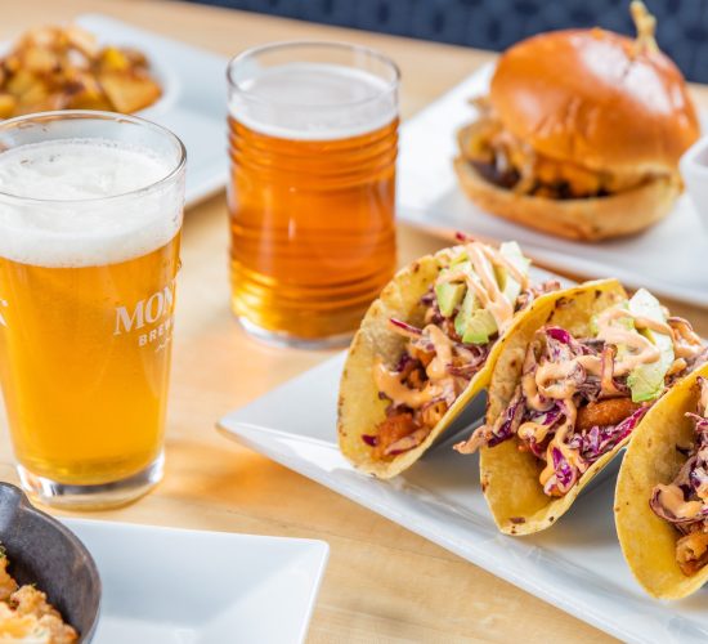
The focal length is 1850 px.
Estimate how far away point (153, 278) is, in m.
0.692
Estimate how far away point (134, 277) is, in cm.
68.3
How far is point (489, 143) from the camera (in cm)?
97.3
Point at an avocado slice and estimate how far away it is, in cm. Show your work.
Location: (653, 370)
Opposite edges: (646, 290), (650, 399)
Span in the image = sqrt((650 - 646)^2 + (399 - 290)^2) = 109 px
Actual span: about 4.0 cm
Distance from the camera = focal length * actual span / span in the image = 1850 * 4.0 / 109 = 67.9 cm
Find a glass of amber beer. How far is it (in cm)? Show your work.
Location: (310, 187)
Opposite edges: (303, 344), (316, 43)
Span in the image = sqrt((316 - 303)^2 + (344 - 43)^2) = 301 px
Actual span: about 13.6 cm
Distance from the camera = focal length * actual span / span in the image = 1850 * 13.6 / 301 = 83.6 cm
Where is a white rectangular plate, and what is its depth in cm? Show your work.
Location: (182, 99)
Opposite edges: (104, 16), (225, 183)
Span in the image = sqrt((225 - 104)^2 + (183 - 16)^2) = 206 px
Actual span: about 11.7 cm
Distance from the camera = focal length * actual span / span in the image = 1850 * 11.7 / 206 = 105.1 cm
